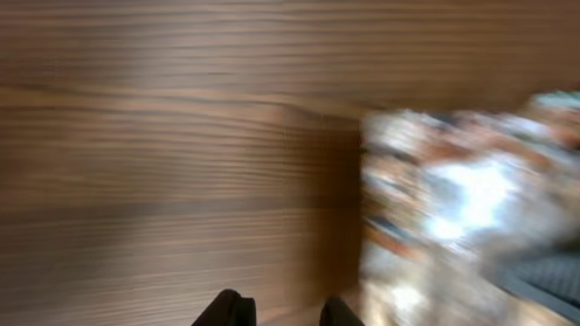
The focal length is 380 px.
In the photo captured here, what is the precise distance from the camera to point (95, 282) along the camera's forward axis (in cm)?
23.9

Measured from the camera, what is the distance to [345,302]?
0.321 meters

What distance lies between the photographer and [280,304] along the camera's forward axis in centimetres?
29.6

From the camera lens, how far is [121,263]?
0.243 m

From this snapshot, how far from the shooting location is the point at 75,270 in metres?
0.233

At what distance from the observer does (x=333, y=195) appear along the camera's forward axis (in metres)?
0.297

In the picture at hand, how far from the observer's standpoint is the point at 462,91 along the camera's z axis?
0.327 metres

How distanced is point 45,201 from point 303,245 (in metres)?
0.177

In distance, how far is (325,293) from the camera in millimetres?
311

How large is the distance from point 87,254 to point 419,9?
0.960 ft

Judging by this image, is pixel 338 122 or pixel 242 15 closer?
pixel 242 15

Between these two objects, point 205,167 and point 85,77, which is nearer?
point 85,77

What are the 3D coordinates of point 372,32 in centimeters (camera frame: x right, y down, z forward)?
(6.1, -9.6, 28.3)

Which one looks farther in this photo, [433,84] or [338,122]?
[433,84]

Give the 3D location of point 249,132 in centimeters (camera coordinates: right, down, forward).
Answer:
(-2.8, -2.1, 26.1)

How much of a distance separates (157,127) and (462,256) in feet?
0.664

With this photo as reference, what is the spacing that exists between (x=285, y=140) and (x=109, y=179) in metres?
0.118

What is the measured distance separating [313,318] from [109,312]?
0.516 ft

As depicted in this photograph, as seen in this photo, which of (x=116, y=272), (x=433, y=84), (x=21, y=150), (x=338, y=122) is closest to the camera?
(x=21, y=150)

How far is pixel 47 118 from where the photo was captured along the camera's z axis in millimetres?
213

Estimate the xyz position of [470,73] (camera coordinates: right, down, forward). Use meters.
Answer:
(0.154, -0.077, 0.327)

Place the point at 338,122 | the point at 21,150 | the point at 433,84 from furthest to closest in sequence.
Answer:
the point at 433,84 → the point at 338,122 → the point at 21,150

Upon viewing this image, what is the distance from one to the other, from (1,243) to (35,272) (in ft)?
0.084
